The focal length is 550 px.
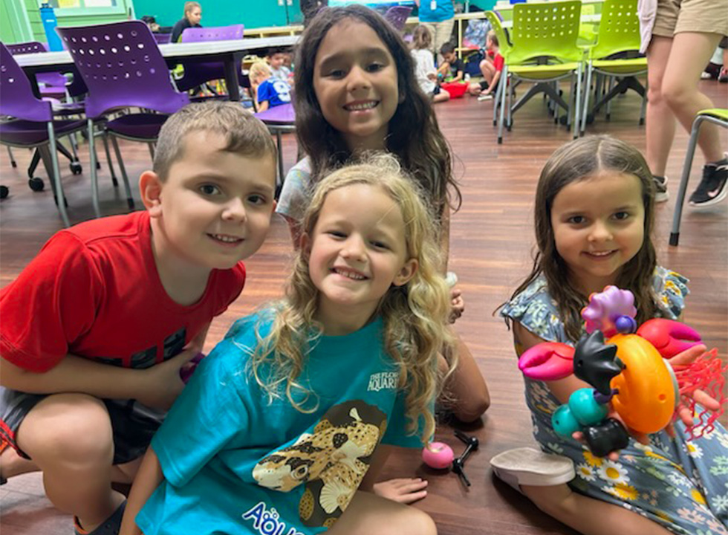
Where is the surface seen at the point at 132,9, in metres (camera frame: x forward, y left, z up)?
(8.10, 3.43, 3.82)

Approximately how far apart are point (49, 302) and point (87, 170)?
342 cm

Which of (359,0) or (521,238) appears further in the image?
(359,0)

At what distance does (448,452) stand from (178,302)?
645 mm

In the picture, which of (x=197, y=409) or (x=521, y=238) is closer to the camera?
(x=197, y=409)

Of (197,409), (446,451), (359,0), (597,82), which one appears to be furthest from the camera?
(359,0)

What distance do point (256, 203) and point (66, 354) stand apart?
15.4 inches

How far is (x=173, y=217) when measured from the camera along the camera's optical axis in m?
0.84

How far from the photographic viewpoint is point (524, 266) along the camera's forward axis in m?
1.99

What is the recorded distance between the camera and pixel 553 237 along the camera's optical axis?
1028 mm

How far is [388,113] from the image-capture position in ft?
4.25

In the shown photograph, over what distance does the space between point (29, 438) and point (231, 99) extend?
2256mm

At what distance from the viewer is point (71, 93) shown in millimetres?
3641

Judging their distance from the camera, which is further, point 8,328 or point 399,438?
point 399,438

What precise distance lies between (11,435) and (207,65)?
10.5ft

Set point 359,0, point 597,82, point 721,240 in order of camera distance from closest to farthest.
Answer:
point 721,240 < point 597,82 < point 359,0

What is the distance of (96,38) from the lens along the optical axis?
2.23 metres

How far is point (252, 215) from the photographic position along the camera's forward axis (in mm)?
865

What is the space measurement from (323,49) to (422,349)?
28.9 inches

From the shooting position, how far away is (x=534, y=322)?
100 centimetres

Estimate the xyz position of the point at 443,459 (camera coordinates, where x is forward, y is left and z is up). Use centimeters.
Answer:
(116, -17, -41)

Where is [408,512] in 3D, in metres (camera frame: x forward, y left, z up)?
(0.94, -0.08, -0.42)

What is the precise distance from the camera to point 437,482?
114cm
